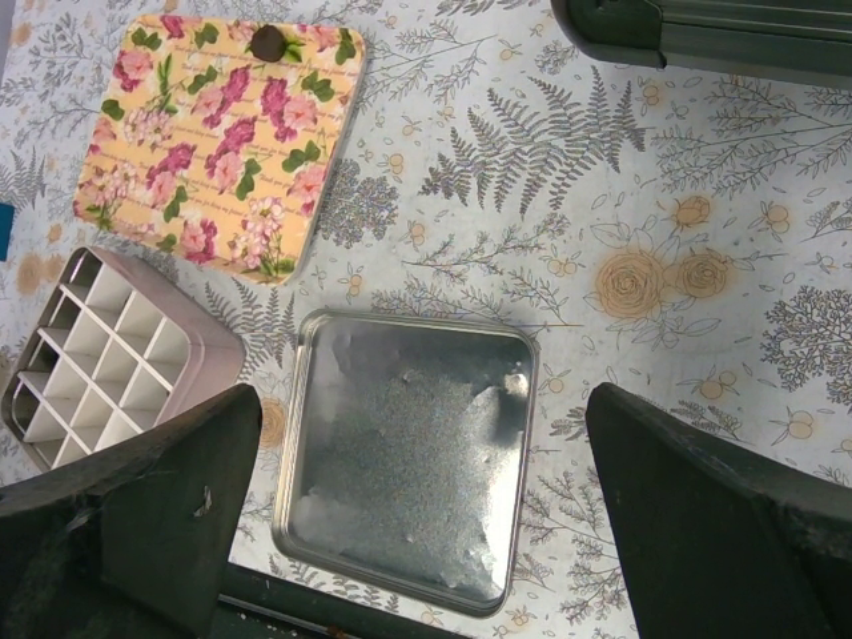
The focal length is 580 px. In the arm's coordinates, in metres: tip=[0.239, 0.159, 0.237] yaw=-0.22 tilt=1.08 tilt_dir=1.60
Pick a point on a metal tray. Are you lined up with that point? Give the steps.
Metal tray: at (410, 398)
Going straight down, the gripper lands at: (587, 406)
Offset right in the image ~ -0.121 m
Offset up in the image ~ 0.007 m
Image right, in the arm's axes = (cos(yaw), sin(yaw)) = (cos(-0.22), sin(-0.22)) = (0.976, -0.218)
Image up, in the arm's axes = (-sin(yaw), cos(yaw)) = (0.218, 0.976)
Move = offset right * image right + offset up * image up = -0.121 * (0.976, -0.218) + 0.007 * (0.218, 0.976) = (-0.117, 0.033) m
Goal = tip + move = (0.239, 0.159) + (-0.117, 0.033) = (0.122, 0.192) m
Distance to move = sqrt((-0.117)**2 + 0.033**2) = 0.122 m
Lined up (within 0.02 m)? 0.122 >= 0.02, so no
